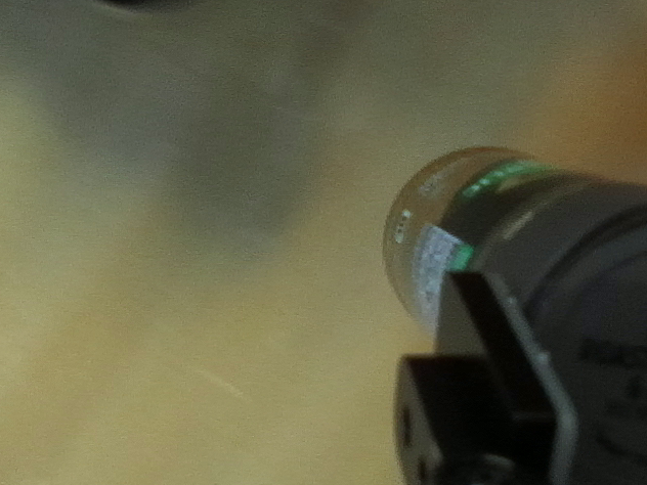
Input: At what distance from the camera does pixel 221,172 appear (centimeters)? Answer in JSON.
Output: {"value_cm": 35.5}
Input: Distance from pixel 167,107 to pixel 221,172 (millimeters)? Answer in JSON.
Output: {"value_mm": 27}
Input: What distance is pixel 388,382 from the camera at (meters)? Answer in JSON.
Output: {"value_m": 0.378}
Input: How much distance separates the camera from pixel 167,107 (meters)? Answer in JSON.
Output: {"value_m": 0.348}
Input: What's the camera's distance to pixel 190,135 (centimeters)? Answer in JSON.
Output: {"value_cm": 35.1}
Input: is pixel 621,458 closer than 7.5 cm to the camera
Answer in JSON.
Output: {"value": false}
